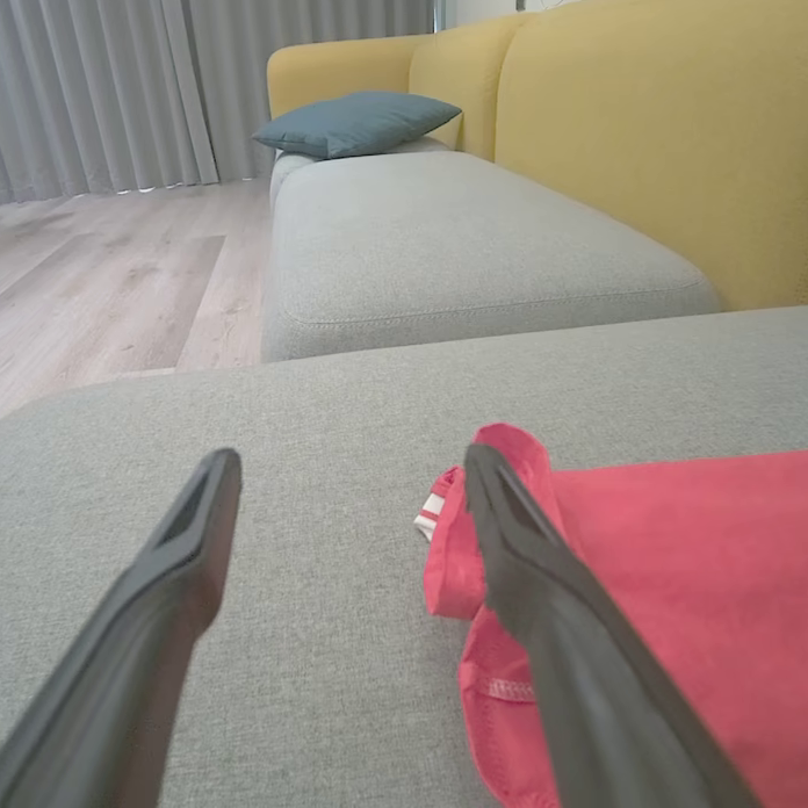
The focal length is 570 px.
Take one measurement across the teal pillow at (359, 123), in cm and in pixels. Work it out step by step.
Real size ~ 63.8 cm
Endpoints: (254, 134), (459, 113)
Size in the image = sqrt((459 - 254)**2 + (134 - 113)**2) = 206 px
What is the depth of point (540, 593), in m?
0.077
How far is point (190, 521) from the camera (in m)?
0.088
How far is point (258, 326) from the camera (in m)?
1.486
